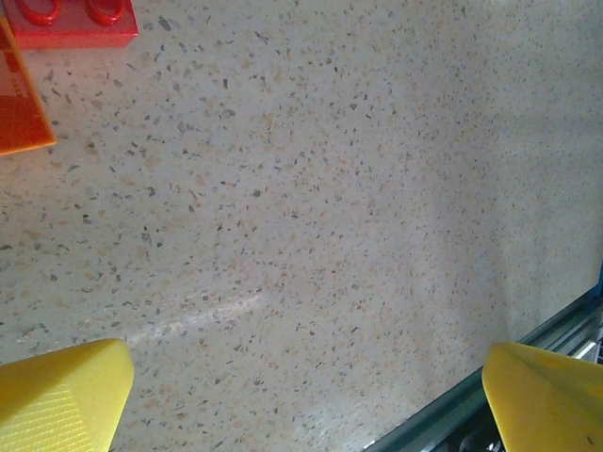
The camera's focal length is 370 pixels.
Prompt: Distance from the end of the fingers to the red brick at (75,19), please. I need it in cm.
Response: 11.1

